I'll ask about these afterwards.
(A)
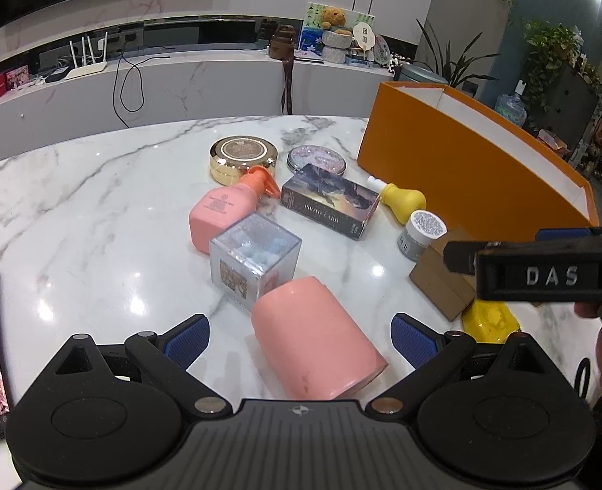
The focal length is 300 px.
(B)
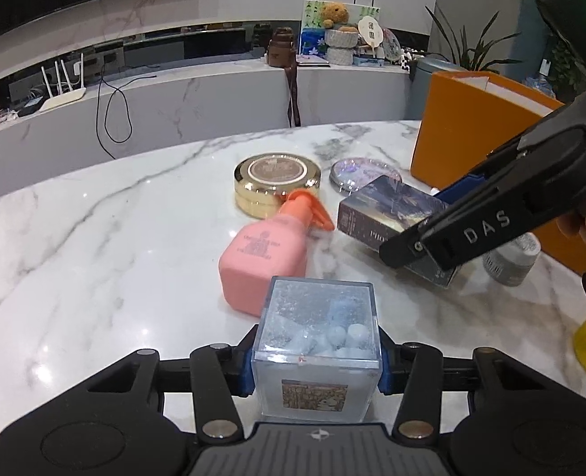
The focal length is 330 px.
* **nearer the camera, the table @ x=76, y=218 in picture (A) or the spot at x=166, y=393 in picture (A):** The spot at x=166, y=393 in picture (A).
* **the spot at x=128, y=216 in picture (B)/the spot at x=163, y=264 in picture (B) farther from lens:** The spot at x=128, y=216 in picture (B).
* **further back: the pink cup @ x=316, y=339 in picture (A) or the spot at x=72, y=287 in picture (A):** The spot at x=72, y=287 in picture (A).
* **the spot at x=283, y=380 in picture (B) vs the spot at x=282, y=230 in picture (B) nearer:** The spot at x=283, y=380 in picture (B).
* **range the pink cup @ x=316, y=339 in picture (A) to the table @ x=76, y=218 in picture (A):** 261 millimeters.
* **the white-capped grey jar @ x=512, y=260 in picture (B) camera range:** 204 millimeters.
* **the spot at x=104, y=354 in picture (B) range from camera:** 168 millimeters.
